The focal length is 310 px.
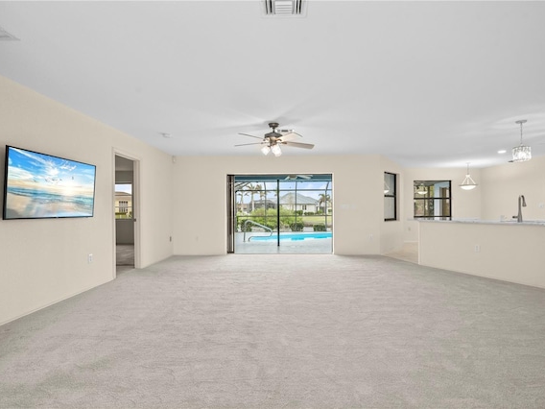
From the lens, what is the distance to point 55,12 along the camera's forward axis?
6.95ft

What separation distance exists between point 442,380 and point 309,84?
2.84 m

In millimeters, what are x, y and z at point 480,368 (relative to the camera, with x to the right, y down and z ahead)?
(1499, 1179, 2174)

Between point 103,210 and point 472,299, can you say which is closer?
point 472,299

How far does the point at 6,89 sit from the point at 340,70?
3.36m

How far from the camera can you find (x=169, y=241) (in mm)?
7450

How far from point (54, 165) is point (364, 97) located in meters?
3.73

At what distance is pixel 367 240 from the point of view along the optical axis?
24.8 ft

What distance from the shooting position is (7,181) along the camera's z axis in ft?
10.1

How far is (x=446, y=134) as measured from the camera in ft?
17.8

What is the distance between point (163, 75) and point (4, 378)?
274cm

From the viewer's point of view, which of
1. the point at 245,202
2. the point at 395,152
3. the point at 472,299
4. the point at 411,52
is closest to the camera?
the point at 411,52

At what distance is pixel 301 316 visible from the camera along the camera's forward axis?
328 cm

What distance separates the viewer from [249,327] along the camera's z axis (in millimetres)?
2986

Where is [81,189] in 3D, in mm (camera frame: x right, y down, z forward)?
(-2533, -198, 4153)

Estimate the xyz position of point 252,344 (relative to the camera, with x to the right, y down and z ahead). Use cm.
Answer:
(-17, 119, 263)

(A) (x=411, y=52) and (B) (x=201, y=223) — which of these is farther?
(B) (x=201, y=223)

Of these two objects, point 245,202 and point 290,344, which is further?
point 245,202

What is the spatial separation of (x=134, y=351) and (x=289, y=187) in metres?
9.51

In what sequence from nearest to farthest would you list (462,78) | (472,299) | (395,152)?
(462,78), (472,299), (395,152)

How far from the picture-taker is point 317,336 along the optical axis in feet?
9.07

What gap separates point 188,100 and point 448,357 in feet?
12.1

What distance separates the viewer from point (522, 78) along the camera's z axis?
3056 mm
